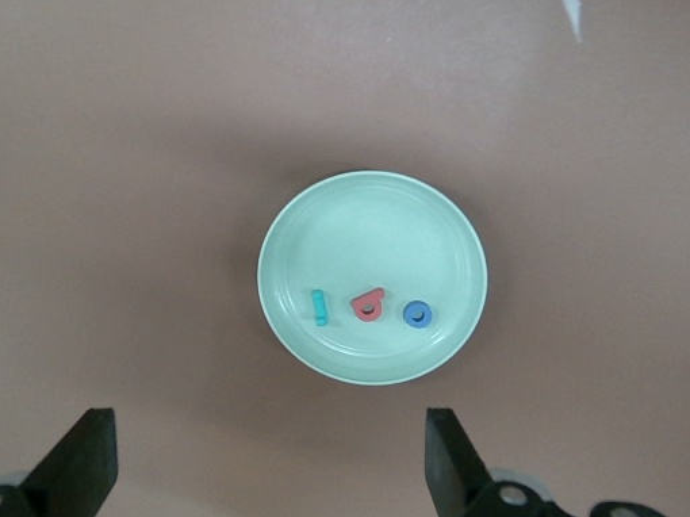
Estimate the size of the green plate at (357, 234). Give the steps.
Physical size ≈ 19.8 cm
Edge pixels: (257, 277), (486, 277)
Apparent size = 486 - 257 = 229 px
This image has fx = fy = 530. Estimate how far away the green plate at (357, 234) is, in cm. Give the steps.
Distance from the camera = focal length * physical size / apparent size = 530 * 19.8 / 229 = 45.8 cm
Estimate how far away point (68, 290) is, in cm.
52.2
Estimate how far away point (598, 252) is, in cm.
45.3
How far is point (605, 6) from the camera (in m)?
0.40
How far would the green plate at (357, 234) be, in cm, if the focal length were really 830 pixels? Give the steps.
Distance from the camera = focal length * physical size / apparent size = 830 * 19.8 / 229 = 71.8 cm
